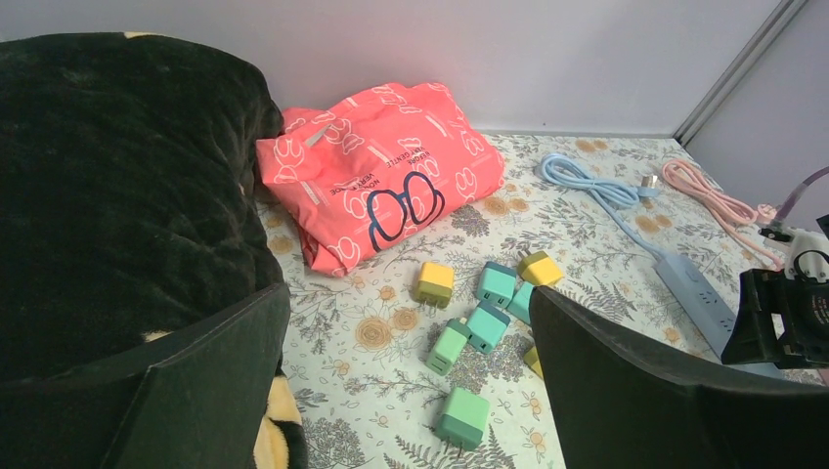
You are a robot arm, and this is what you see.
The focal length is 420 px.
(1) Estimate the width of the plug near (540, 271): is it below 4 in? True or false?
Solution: true
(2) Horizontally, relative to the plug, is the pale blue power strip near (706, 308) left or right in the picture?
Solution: right
